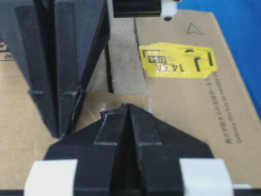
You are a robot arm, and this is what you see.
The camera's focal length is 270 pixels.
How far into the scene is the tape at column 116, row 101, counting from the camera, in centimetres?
17.2
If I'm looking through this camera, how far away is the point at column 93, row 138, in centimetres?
10.7
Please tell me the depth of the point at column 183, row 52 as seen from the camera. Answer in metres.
0.212
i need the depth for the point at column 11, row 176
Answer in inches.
5.8
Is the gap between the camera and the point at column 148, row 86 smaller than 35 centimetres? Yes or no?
Yes
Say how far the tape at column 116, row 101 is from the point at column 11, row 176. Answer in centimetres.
7.5
